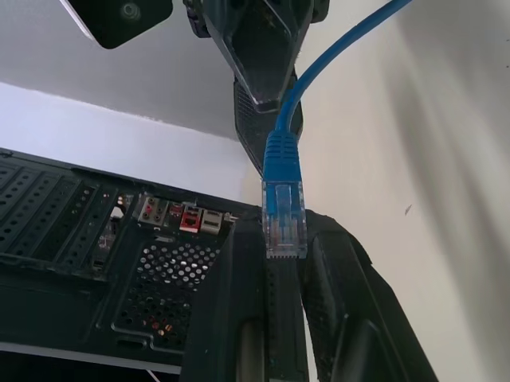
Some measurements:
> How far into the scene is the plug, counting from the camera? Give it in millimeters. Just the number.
81
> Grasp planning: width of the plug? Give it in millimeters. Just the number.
11
